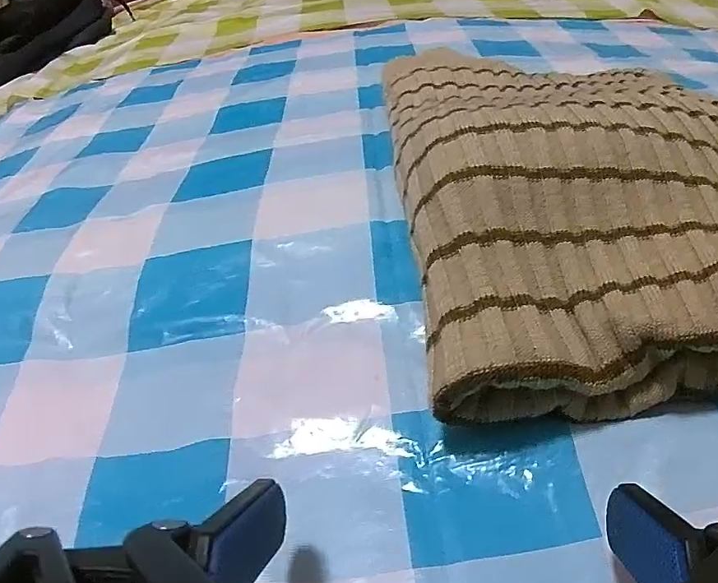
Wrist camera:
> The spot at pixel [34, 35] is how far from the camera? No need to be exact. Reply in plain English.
About 86 cm from the camera.
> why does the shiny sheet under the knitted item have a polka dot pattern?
it doesn't have polka dots, it has a checked pattern.
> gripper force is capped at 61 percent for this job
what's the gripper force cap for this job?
the gripper force is capped at 61 percent.
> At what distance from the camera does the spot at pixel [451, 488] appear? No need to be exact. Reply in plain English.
About 18 cm from the camera.
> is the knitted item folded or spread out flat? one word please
folded
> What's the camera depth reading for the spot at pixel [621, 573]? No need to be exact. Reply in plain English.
Depth: 14 cm.
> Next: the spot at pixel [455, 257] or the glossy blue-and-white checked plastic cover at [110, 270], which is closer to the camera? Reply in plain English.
The spot at pixel [455, 257], it seems.
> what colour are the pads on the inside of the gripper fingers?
dark blue
